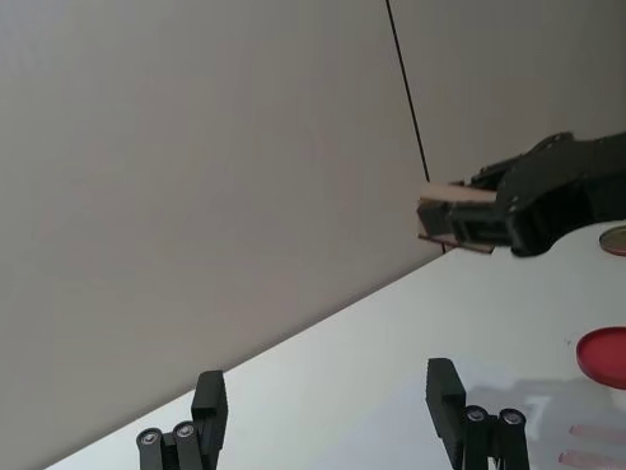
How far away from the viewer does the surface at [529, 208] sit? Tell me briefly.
Around 0.234 m.
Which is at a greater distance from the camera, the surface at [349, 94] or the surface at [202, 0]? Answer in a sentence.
The surface at [349, 94] sits farther back.
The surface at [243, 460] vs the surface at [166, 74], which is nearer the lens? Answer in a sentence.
That's the surface at [243, 460].
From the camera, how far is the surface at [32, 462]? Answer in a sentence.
I'd estimate 0.459 m.
